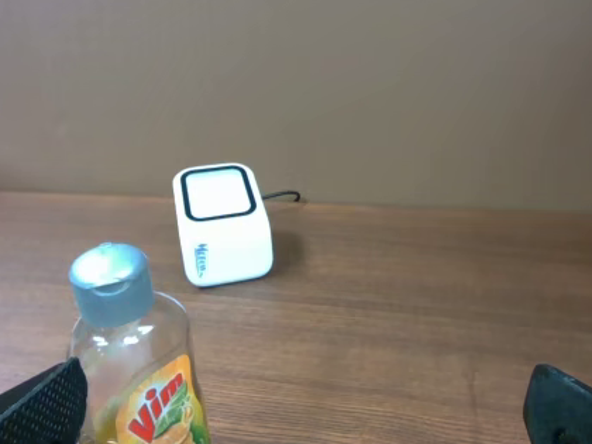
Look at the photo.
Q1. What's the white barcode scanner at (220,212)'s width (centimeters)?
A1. 8.7

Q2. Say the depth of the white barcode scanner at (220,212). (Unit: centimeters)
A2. 46.4

